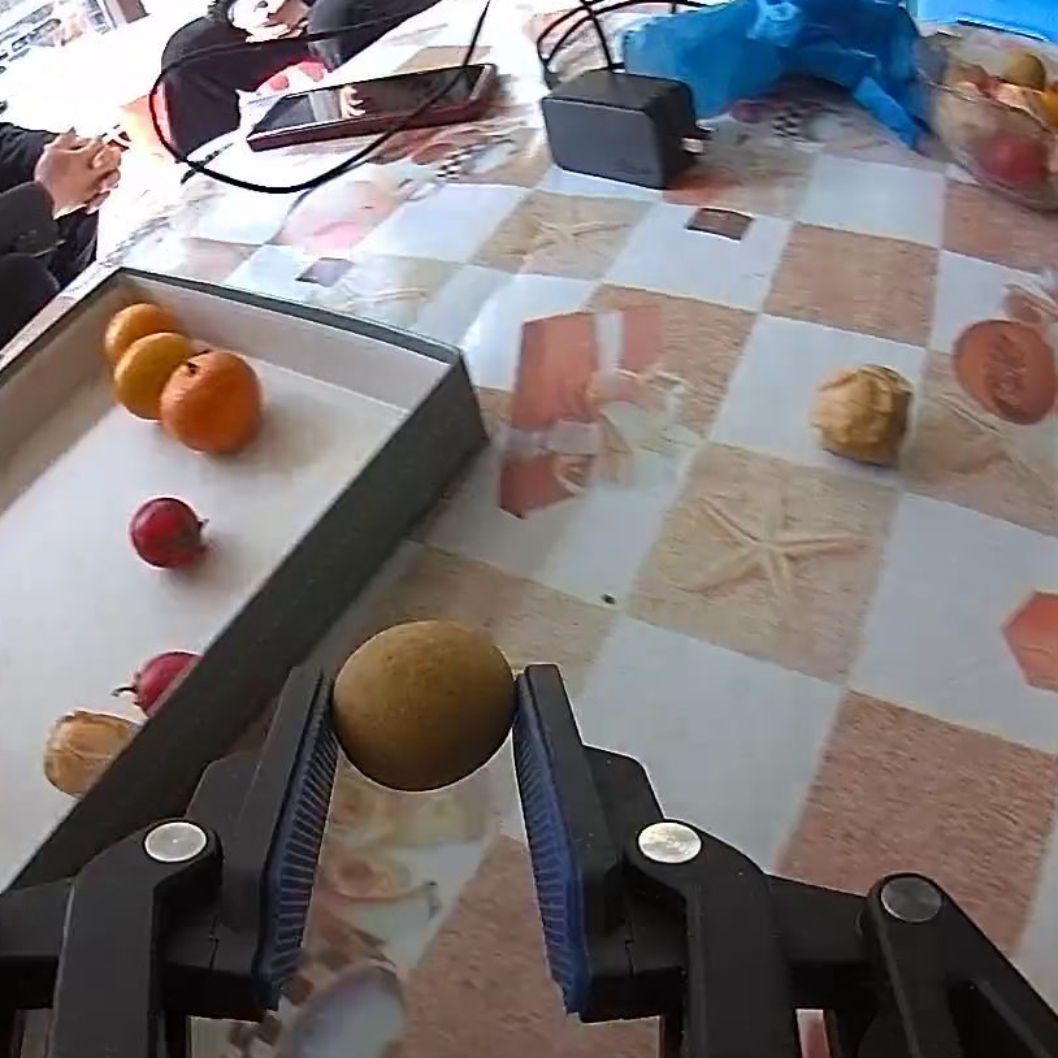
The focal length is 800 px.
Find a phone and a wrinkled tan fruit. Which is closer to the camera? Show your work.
Phone: at (341, 108), depth ≈ 48.5 cm
Wrinkled tan fruit: at (420, 707), depth ≈ 10.7 cm
Depths: 10.7 < 48.5
Answer: wrinkled tan fruit
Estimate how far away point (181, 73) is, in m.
1.316
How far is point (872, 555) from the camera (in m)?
0.193
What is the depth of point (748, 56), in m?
0.347
